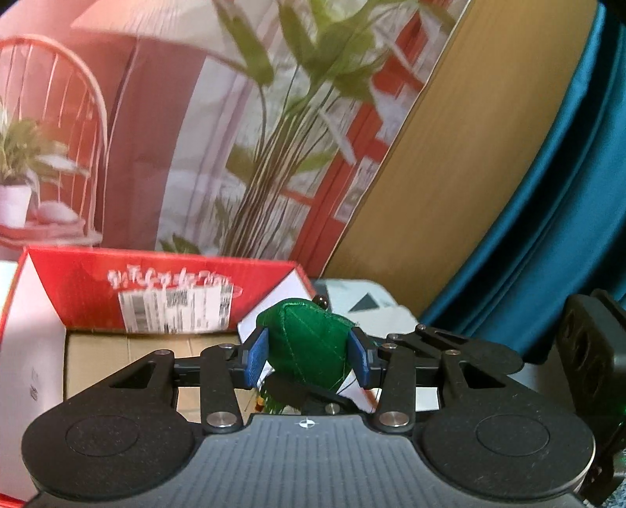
Q: Which of the point at (290, 169) and the point at (245, 77) is at the greater distance from the camera?
A: The point at (290, 169) is deeper.
Q: Estimate the distance between the camera and the point at (456, 251).
A: It's roughly 59.9 cm from the lens.
Q: Which is the more distant of the point at (350, 43) and the point at (231, 214)?
A: The point at (231, 214), I'd say.
Q: What is the distance between the point at (350, 43) and the point at (252, 142), measured point to point?
A: ~22.9 cm
